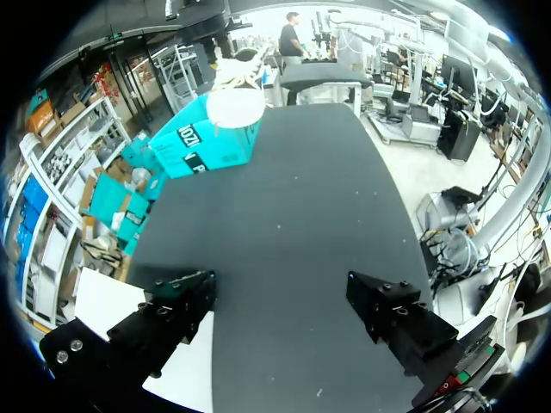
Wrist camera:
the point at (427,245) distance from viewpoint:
816 mm
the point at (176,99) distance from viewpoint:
2703 mm
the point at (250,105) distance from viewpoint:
234 mm
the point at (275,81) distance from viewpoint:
1267 mm
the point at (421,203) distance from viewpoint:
888 mm
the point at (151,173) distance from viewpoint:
1702 mm
